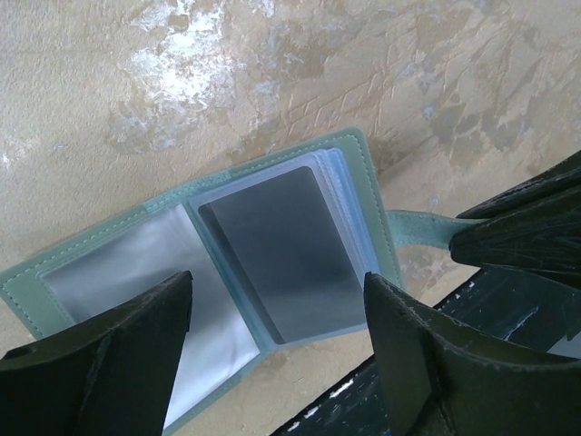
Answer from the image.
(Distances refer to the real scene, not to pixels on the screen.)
The estimated distance from pixel [216, 319] to pixel [4, 284] is 9 centimeters.
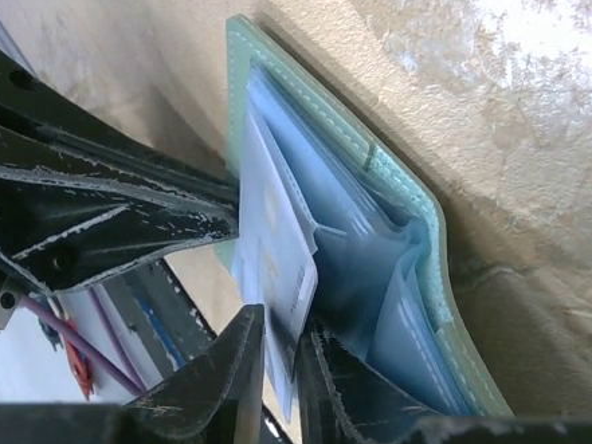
The estimated distance from pixel [380, 140] to pixel [121, 290] is 30 centimeters.
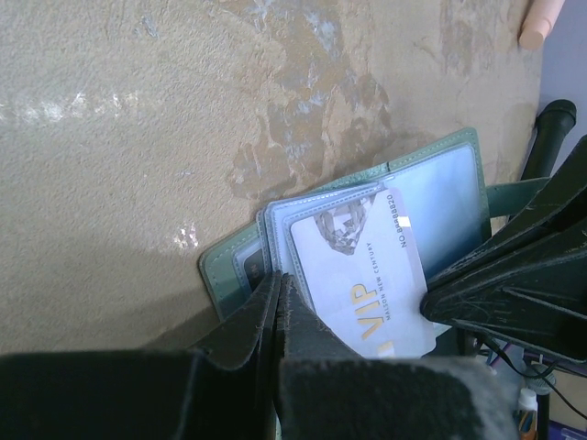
The estimated distance from pixel [204, 186] to pixel [300, 67] is 7 centimeters.
